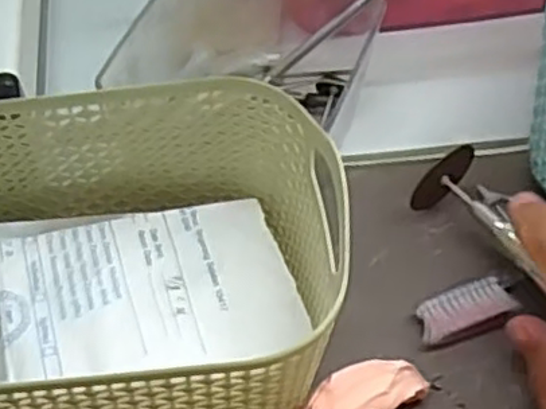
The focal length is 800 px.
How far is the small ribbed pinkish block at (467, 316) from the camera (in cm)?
31.2
